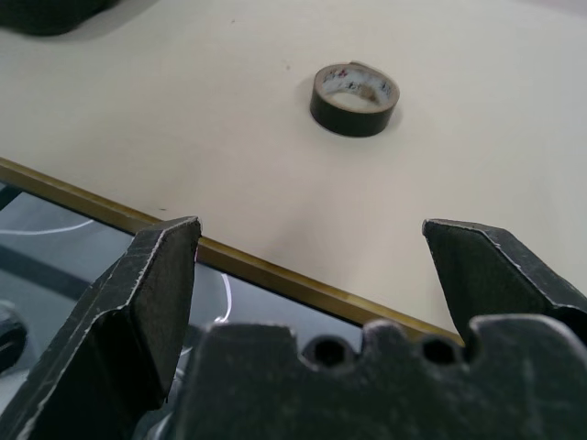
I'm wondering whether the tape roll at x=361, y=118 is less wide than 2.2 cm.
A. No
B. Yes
A
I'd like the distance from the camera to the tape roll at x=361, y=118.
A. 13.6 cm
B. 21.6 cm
B
